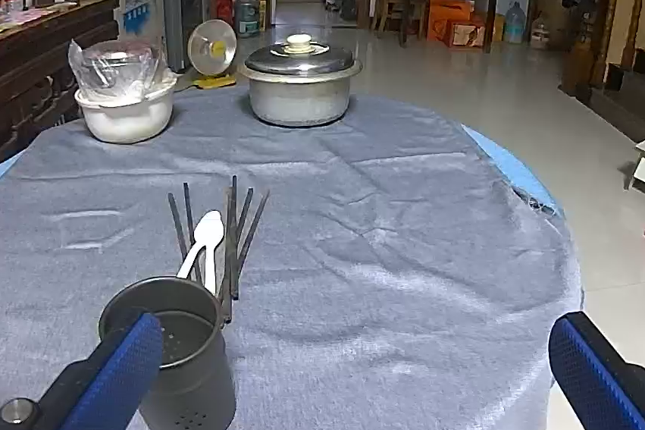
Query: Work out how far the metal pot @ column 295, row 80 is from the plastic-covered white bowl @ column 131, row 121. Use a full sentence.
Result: Measured point to point, the metal pot @ column 295, row 80 and the plastic-covered white bowl @ column 131, row 121 are 10.9in apart.
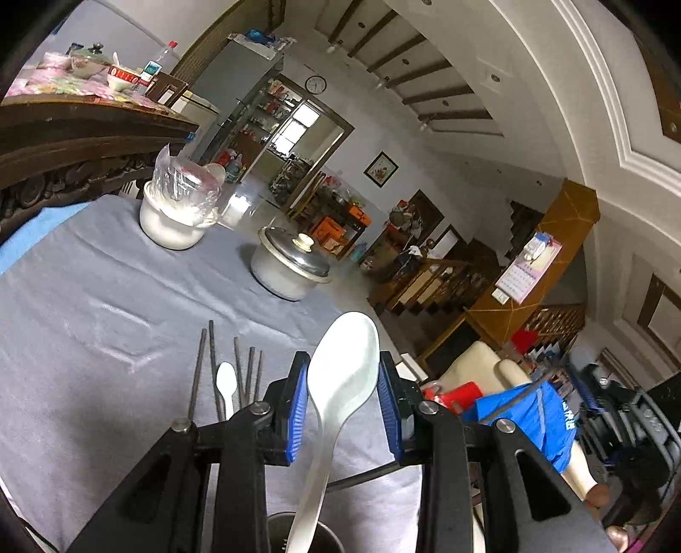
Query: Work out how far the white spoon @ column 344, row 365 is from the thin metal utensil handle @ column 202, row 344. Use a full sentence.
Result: Measured point to point, the white spoon @ column 344, row 365 and the thin metal utensil handle @ column 202, row 344 are 12.0in apart.
